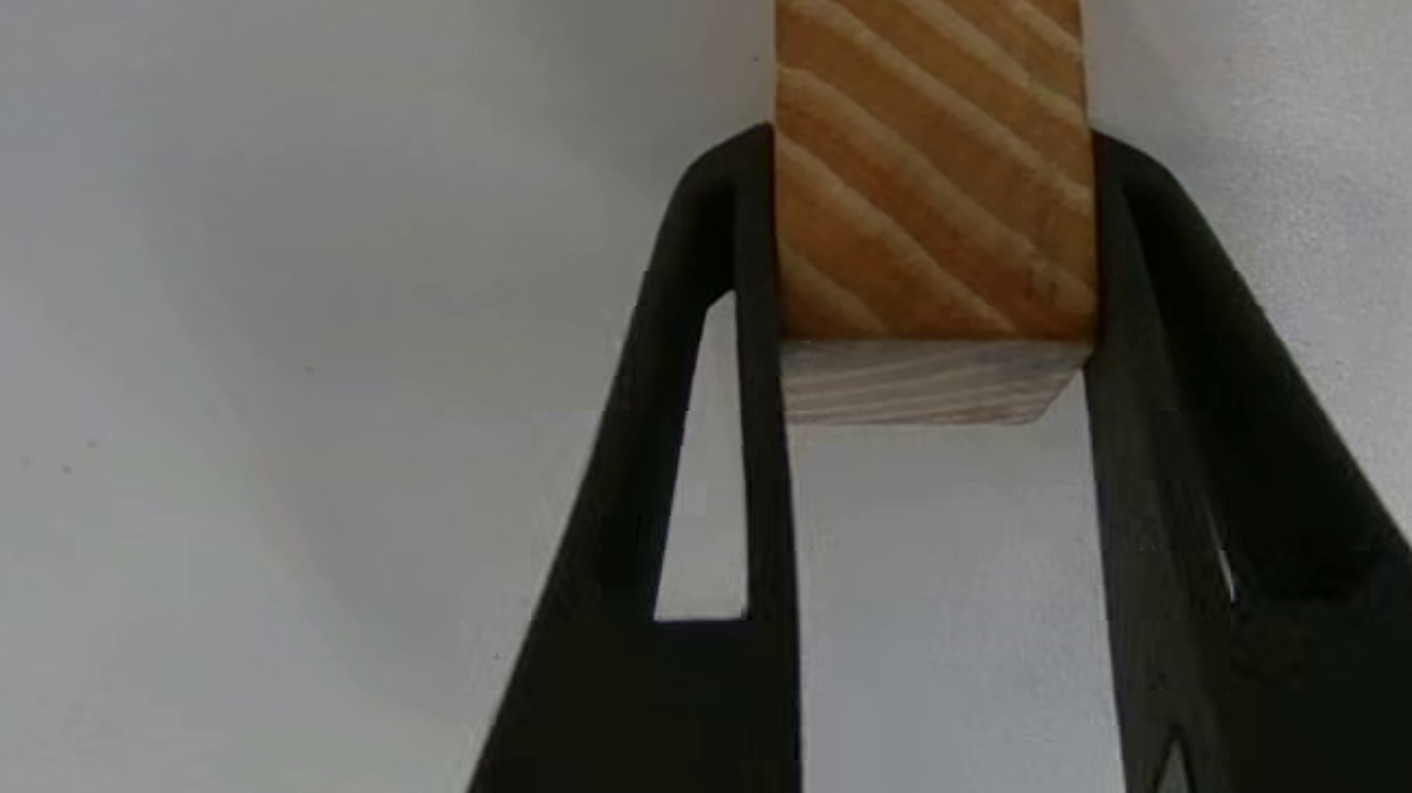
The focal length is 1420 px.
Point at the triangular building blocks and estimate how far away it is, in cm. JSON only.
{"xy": [930, 90], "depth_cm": 10.5}
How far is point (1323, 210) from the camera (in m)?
0.134
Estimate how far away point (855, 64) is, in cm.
10.5
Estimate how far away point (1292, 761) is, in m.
0.068
